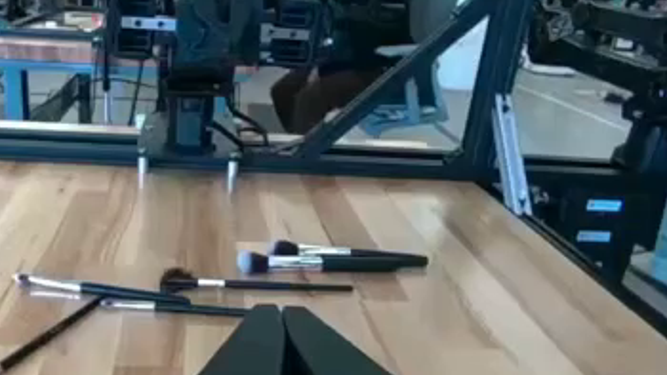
closer one? the point at (241, 290) / the point at (86, 29)
A. the point at (86, 29)
B. the point at (241, 290)
B
Of the point at (168, 141) and the point at (492, 326), which one is farther from the camera?
A. the point at (492, 326)
B. the point at (168, 141)
B
I want to know how far the point at (450, 311) is from the camera.
A. 0.249 metres
B. 0.124 metres
C. 0.497 metres
C
Length of the straight line joining the point at (168, 141) and the point at (450, 311)?
A. 0.723 metres
B. 0.402 metres
B
What is the depth separation between the point at (208, 107) and the point at (534, 117), the farther of the two?
A. 3.727 metres
B. 5.387 metres
A
Between the point at (86, 29) and the point at (534, 117), what's the distance?
A. 6.956 metres
B. 3.319 metres
B
I'm wondering how far the point at (208, 107) is from the point at (492, 326).
A. 0.412 metres
B. 0.194 metres
A
